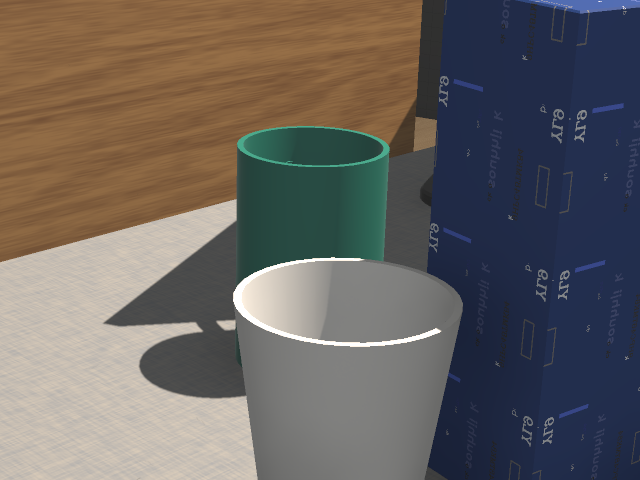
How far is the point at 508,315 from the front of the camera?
1.588 ft

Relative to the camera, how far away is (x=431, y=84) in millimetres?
3805

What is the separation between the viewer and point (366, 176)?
588 millimetres

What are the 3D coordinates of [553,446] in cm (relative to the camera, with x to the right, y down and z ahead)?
(9.2, 8.2, 49.2)

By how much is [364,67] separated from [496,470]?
799 millimetres

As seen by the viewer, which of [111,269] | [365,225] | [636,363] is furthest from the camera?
[111,269]

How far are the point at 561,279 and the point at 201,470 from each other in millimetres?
179

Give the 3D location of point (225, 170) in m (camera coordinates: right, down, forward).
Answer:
(-0.088, -0.065, 1.156)

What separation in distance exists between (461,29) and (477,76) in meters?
0.02

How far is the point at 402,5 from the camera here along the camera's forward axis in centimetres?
127.6

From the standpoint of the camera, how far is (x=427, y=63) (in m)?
3.79

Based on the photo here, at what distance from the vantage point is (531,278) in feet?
1.54

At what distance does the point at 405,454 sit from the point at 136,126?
0.66 m

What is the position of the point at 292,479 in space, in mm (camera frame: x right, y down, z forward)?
(-10, 89, 463)

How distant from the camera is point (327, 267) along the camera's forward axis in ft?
1.67

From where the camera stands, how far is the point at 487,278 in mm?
490

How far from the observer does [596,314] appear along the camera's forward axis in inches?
19.02

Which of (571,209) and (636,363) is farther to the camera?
(636,363)

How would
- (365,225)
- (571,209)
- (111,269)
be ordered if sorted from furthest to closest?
(111,269)
(365,225)
(571,209)

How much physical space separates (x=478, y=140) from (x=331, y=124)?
770mm

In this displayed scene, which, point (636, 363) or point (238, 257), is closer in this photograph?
point (636, 363)

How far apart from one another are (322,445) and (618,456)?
0.472 ft

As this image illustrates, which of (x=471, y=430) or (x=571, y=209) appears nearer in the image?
(x=571, y=209)
